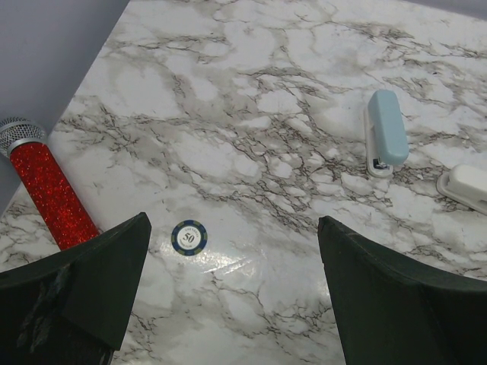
How far do I shift left or right to line up with the blue stapler seen at column 386, row 141?
A) 16.3 cm left
B) 16.3 cm right

B

What's the horizontal offset of the poker chip seen at column 190, row 236 from the tool tip in this view?
A) 5.5 cm left
B) 5.5 cm right

A

How far is it, along the gripper's heading, from the fingertips to the poker chip seen at column 190, row 236?
A) 8.9 cm
B) 6.2 cm

A

How far do I need to slide sideways to line up with the red cylinder seen at column 71, row 227?
A) 17.0 cm left
B) 17.0 cm right

A

